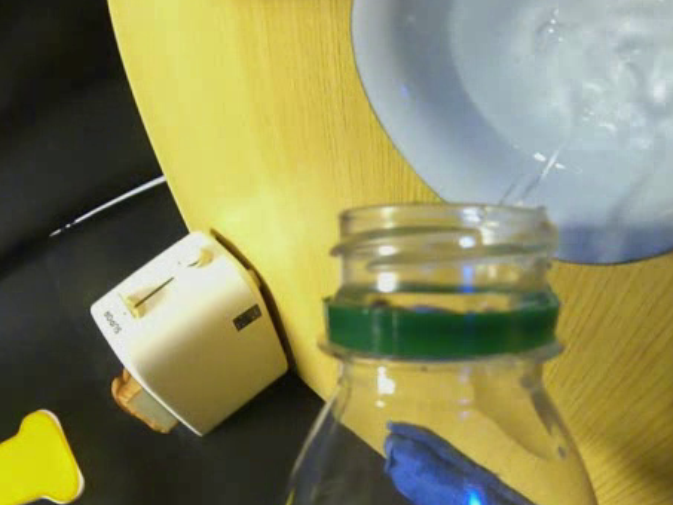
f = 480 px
| pixel (196, 144) camera range (metres) | 0.396 |
| pixel (488, 254) camera range (metres) | 0.074 |
| pixel (317, 282) z distance from camera (metres) | 0.364 |
